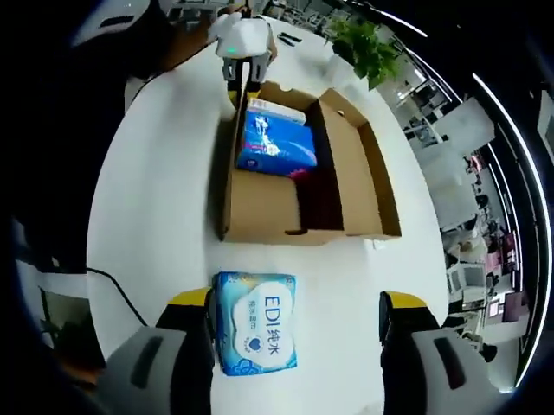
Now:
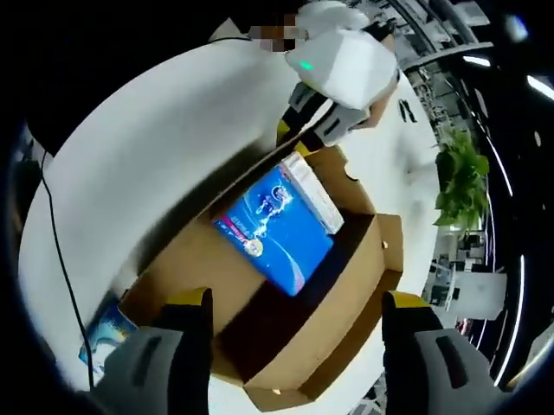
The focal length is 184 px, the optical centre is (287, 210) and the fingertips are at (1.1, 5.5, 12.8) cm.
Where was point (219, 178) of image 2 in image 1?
[222, 139]
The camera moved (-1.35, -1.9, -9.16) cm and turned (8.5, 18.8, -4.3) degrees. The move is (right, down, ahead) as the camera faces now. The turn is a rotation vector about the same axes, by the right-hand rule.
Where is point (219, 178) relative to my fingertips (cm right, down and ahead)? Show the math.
Same point in image 1: (222, 139)
Lens distortion: small
With the camera's turn undone = (222, 139) rotated by (-8.5, -18.8, 4.3) degrees = (154, 151)
Shift in x = 154 - 219 = -65 px
Pixels from centre = 154 - 287 = -133 px
Depth = (focal length * move right - pixels from centre * move ahead) / shift = (184 * (-1.35) - (-133) * (-9.16)) / (-65) = (-248.4 - 1218.28) / (-65) = -1466.68 / (-65) = 22.6 cm
Right of the camera ≈ -9.0 cm
Down from the camera ≈ -4.2 cm
From the fingertips = (right, down, depth) - fingertips = (-9.0, -4.2, 22.6) - (1.1, 5.5, 12.8) = (-10.1, -9.7, 9.8) cm
Between the fingers? no
